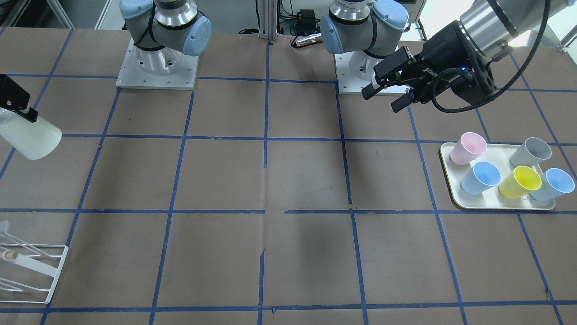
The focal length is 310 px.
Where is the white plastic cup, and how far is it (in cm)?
(36, 140), 57.2 cm
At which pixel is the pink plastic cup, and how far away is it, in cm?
(471, 145), 93.6 cm
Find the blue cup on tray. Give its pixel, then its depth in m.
(483, 175), 0.896 m
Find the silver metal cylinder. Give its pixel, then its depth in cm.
(313, 39), 118.0 cm
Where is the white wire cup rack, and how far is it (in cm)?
(28, 272), 74.0 cm
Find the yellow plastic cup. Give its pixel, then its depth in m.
(524, 179), 0.884 m
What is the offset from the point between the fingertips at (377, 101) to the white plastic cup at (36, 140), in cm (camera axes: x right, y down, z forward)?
-62.5, 7.3, -1.2
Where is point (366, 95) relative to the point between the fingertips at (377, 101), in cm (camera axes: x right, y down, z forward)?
-3.1, -0.3, -4.0
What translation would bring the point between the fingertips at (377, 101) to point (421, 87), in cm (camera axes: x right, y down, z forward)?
6.3, -1.5, -4.3
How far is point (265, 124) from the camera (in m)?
0.993
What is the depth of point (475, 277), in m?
0.795
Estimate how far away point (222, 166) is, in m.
0.912
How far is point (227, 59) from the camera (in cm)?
113.7
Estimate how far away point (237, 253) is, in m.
0.796
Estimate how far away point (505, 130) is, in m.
1.031
